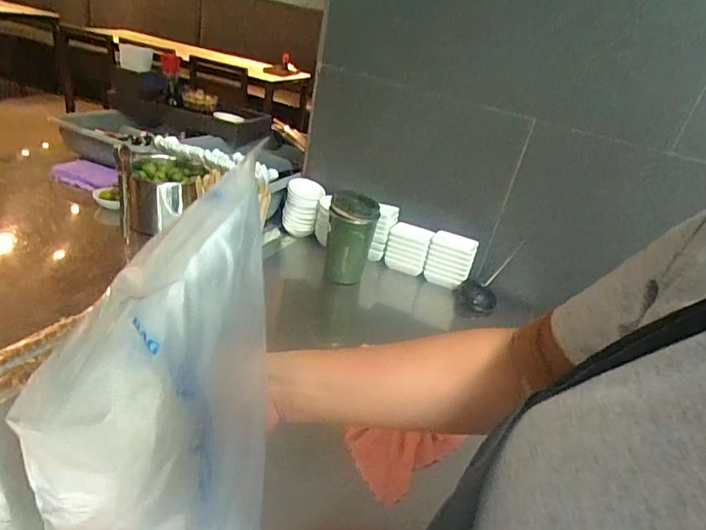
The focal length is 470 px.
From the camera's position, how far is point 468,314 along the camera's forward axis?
864 millimetres

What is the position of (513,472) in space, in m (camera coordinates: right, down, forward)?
(0.077, 0.099, 0.218)

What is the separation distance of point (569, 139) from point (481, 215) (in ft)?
0.611

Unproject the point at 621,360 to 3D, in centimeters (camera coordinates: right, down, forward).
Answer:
(12.9, 4.6, 22.2)

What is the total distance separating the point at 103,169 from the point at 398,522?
2.992 feet

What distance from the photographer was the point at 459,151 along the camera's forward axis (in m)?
0.865

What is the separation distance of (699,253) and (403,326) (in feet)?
2.305

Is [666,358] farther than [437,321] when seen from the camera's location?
No

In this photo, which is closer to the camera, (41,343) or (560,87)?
(41,343)

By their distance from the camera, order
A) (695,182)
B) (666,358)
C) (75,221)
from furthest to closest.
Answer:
(75,221) → (695,182) → (666,358)

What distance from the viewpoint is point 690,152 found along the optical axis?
0.680m

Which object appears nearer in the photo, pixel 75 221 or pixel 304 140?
pixel 75 221

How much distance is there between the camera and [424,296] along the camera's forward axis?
0.869m

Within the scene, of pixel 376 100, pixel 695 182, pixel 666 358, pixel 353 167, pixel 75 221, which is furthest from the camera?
pixel 353 167

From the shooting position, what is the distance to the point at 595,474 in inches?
7.11

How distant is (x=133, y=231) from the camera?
84.3 centimetres

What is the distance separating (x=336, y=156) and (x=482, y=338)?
785mm

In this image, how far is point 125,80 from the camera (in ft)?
4.060

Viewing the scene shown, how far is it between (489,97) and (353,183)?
1.468 ft

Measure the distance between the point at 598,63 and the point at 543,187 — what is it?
206mm

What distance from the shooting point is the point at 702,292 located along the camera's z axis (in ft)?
0.727

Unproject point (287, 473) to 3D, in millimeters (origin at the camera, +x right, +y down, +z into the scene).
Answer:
(-74, 237, 520)

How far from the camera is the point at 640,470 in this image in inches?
6.52
